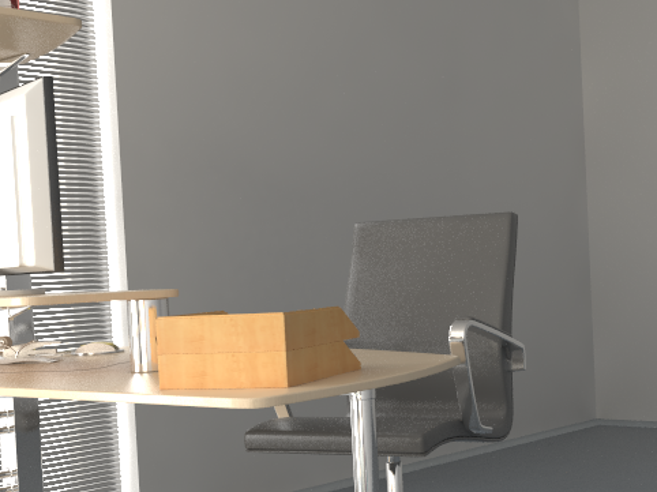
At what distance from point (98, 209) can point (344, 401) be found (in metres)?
1.40

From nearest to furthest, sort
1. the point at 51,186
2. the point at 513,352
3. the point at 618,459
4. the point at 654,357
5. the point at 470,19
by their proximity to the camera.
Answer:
the point at 51,186
the point at 513,352
the point at 618,459
the point at 470,19
the point at 654,357

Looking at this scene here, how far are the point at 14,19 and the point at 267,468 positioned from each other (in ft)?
8.56

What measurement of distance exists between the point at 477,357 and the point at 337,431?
0.52 m

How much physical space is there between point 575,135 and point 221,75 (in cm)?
252

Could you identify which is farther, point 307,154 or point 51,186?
point 307,154

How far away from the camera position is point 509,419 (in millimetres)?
3127

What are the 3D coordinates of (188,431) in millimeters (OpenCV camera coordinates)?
(-517, 690, 4508)

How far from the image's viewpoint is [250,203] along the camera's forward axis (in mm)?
4793

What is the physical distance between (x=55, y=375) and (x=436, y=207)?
135 inches

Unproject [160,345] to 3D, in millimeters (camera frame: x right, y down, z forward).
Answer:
(-268, 160, 1950)

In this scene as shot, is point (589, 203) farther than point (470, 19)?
Yes

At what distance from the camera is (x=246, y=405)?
1737 mm

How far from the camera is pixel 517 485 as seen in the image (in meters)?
4.85

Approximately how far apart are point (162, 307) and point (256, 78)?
262cm

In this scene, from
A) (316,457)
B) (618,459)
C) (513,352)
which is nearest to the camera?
(513,352)

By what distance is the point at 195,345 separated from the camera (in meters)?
1.93

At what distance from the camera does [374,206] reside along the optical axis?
5.32 meters

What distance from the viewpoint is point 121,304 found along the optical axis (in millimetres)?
4375

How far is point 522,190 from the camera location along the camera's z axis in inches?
242

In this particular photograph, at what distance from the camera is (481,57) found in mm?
5944

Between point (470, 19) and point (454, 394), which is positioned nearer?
point (454, 394)

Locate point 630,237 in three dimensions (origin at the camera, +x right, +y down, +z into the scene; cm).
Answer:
(162, -5, 641)
